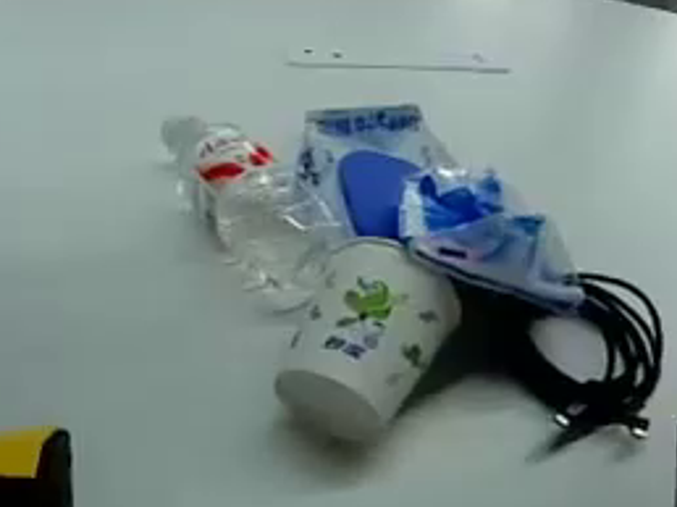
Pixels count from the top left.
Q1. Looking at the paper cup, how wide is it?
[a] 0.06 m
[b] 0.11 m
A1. a

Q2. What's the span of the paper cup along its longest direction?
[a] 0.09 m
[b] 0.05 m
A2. a

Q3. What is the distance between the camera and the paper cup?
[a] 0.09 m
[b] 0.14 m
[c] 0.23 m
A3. c

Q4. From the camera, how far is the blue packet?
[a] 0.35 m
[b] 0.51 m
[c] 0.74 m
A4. a

